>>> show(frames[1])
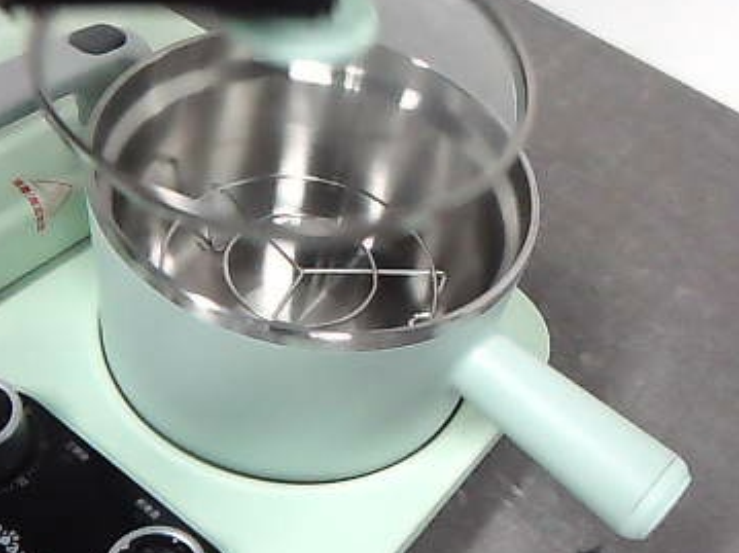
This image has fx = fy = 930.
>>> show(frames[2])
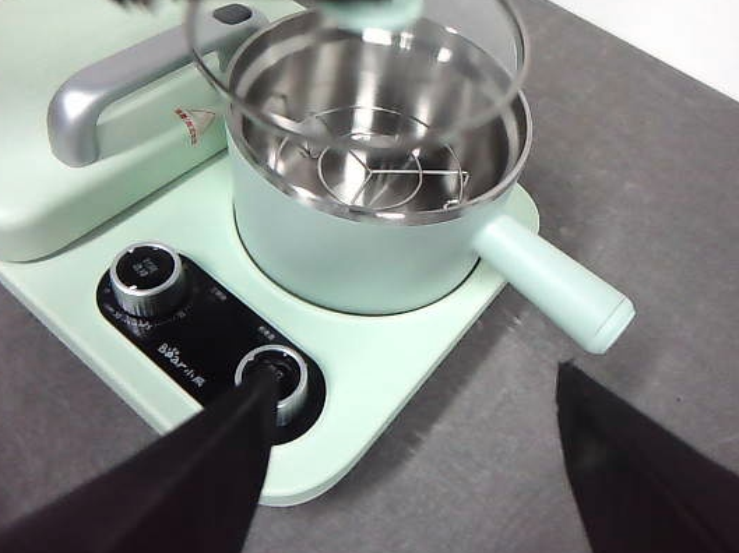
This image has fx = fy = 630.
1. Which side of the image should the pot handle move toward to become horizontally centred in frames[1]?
left
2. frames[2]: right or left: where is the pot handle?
right
